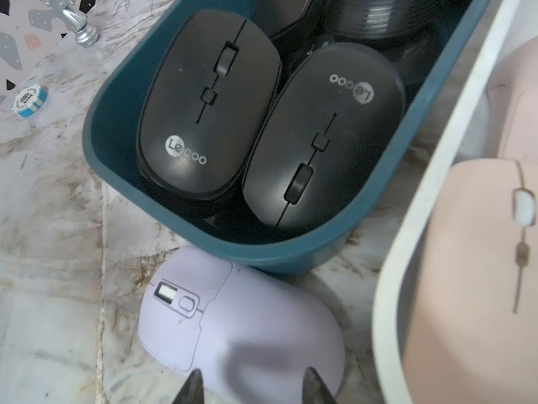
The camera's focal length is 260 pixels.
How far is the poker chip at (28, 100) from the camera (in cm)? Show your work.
Actual size: about 4.0 cm
Edge pixels: (18, 115), (40, 85)
Size in the image = sqrt((40 - 18)^2 + (115 - 85)^2) = 37 px
Distance from the camera = focal length * actual size / size in the image = 260 * 4.0 / 37 = 28.1 cm
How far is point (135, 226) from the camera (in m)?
0.196
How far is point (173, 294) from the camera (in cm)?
13.1
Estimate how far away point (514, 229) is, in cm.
9.7
